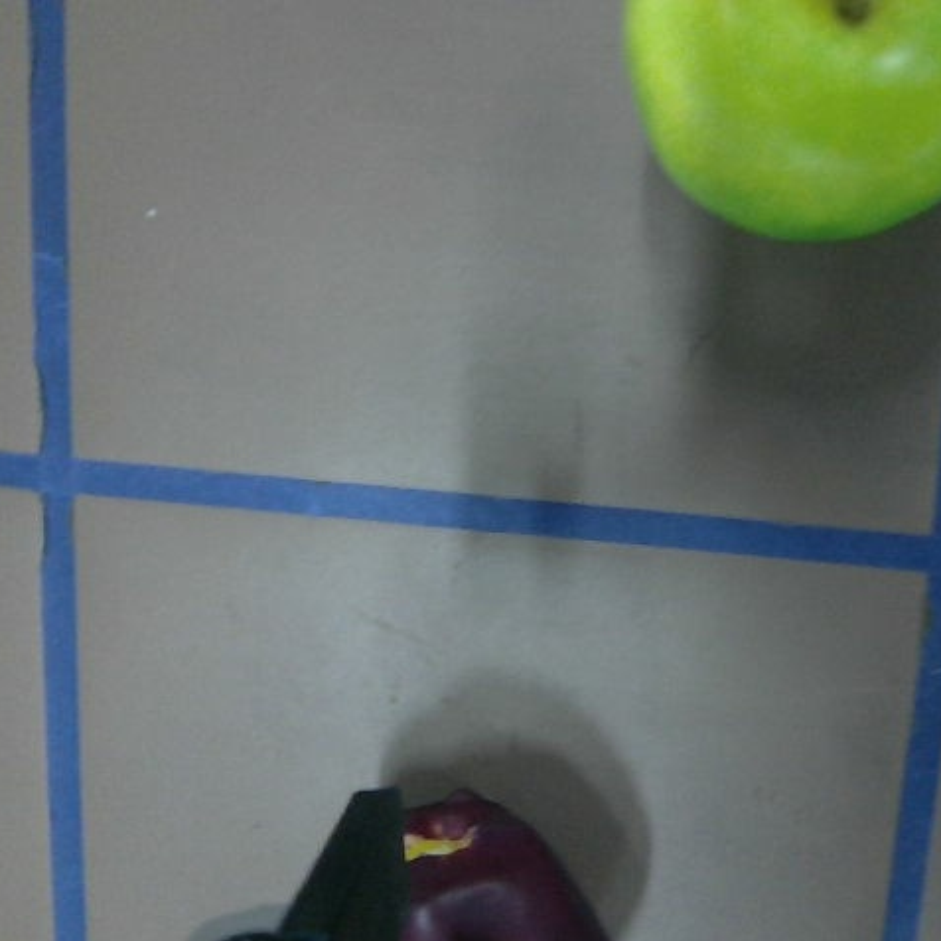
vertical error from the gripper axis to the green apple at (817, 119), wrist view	5 inches up
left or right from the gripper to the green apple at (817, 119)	Right
